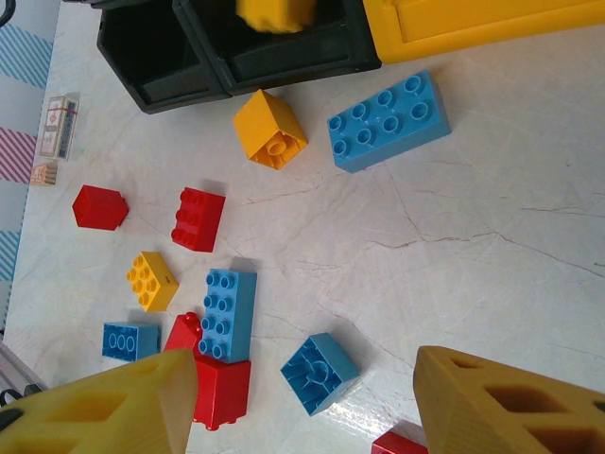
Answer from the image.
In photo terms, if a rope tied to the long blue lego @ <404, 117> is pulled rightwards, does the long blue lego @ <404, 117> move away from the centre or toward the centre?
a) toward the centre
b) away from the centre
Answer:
b
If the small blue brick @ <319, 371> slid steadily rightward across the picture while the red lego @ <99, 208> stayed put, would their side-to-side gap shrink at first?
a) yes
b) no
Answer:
b
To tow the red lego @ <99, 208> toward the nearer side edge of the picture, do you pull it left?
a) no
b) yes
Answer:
b
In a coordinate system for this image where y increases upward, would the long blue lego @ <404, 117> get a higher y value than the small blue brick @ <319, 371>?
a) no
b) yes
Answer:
b
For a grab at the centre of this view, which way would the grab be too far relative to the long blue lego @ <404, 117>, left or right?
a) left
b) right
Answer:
a
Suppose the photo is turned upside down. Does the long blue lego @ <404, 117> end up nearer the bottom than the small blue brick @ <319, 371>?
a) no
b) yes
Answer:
b
